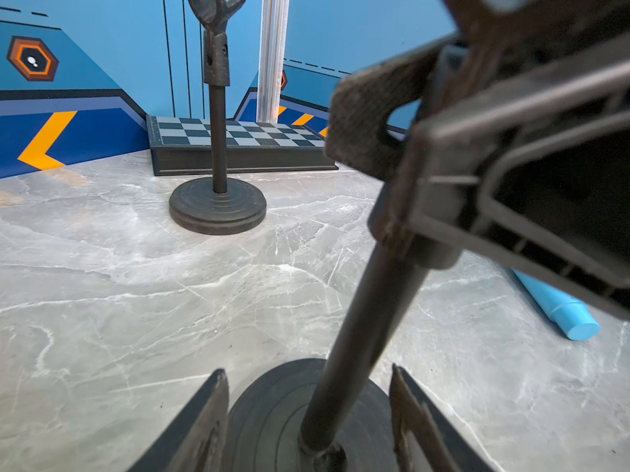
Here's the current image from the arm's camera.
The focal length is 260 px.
### Work out how far point (551, 305) is from the camera's viewpoint. Report lengths in m.
About 0.269 metres.

### What's the distance from my viewpoint to point (55, 308)? Report lengths in m.
About 0.185 metres.

### what is distance of point (48, 350) to the camera
Report lengths in m.
About 0.163 metres.

### I want to know how far point (500, 421) is from the camera. Report lengths in m.
About 0.184 metres.

